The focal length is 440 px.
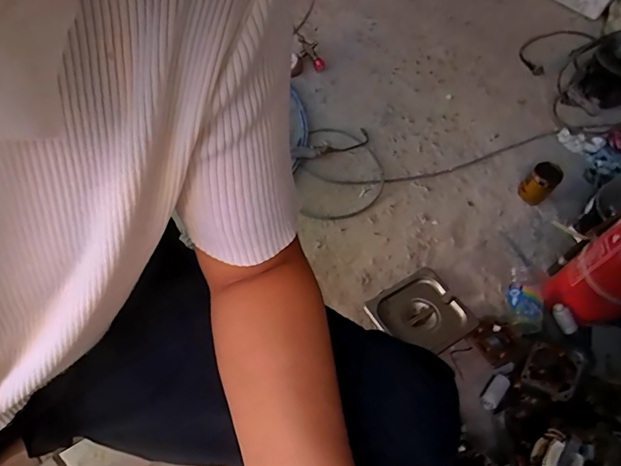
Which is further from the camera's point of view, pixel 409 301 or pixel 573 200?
pixel 573 200

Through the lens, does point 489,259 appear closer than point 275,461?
No

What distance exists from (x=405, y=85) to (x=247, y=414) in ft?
3.727

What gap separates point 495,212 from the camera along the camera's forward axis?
1.029 meters

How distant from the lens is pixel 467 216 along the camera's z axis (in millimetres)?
1005

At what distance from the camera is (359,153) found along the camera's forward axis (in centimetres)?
110.0

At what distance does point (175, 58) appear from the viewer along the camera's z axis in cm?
18.7

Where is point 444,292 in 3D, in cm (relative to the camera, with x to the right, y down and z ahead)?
(27.2, 12.1, 88.5)

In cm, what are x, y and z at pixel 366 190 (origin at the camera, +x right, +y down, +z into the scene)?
(13.2, -10.0, 102.6)

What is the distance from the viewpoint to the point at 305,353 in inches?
11.31

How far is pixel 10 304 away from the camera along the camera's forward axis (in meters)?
0.228

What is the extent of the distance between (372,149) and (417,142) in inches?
5.04

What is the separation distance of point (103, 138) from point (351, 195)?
86.0cm

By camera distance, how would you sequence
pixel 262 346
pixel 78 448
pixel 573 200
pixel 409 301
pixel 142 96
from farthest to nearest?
pixel 573 200, pixel 409 301, pixel 78 448, pixel 262 346, pixel 142 96

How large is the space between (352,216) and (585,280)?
0.469 m

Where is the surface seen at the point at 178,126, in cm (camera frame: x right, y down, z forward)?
(-6.2, -5.1, 20.6)

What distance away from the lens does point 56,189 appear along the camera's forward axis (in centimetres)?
19.9

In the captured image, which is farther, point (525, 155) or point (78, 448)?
point (525, 155)

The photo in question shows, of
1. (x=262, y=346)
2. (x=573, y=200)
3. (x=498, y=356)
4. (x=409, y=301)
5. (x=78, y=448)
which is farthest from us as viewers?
(x=573, y=200)

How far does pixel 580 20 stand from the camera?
1.313 m

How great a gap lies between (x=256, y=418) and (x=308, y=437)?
3.6 cm

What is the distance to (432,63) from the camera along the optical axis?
1.306 metres
